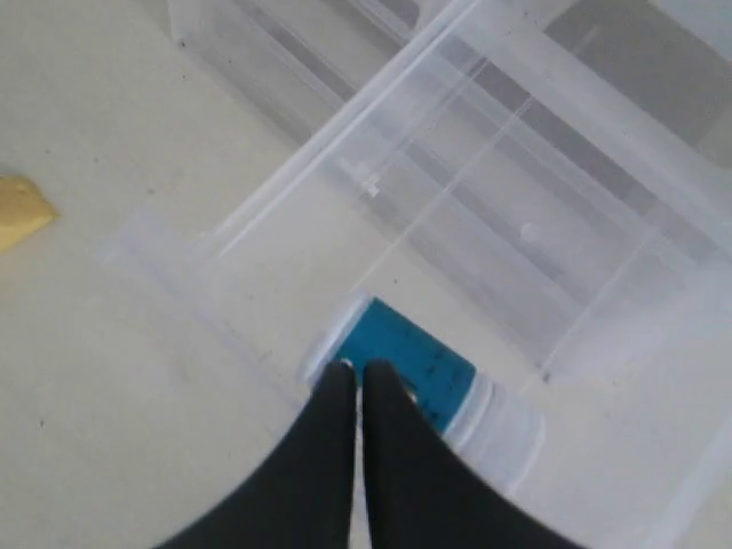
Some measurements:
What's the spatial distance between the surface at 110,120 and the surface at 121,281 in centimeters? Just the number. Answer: 11.4
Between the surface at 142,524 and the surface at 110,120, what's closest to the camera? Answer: surface at 142,524
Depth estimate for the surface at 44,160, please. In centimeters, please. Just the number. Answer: 34.9
